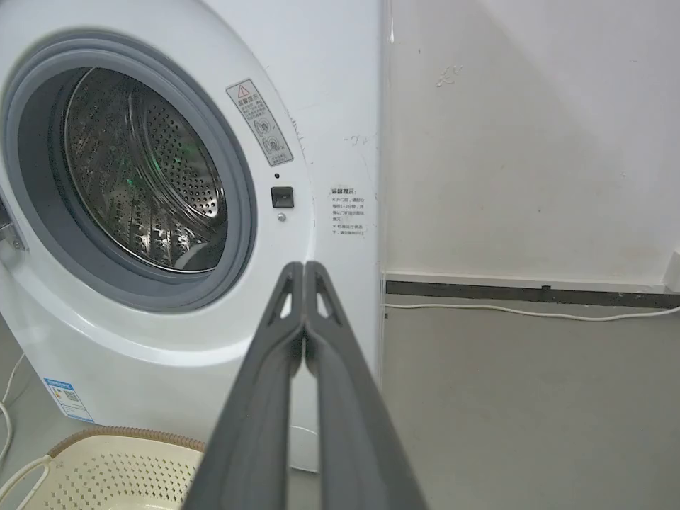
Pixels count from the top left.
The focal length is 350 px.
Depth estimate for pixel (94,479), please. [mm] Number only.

489

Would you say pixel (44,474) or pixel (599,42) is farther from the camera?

pixel (599,42)

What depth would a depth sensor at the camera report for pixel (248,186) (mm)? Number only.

354

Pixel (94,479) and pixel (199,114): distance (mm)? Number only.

574

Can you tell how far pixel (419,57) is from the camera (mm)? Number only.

735

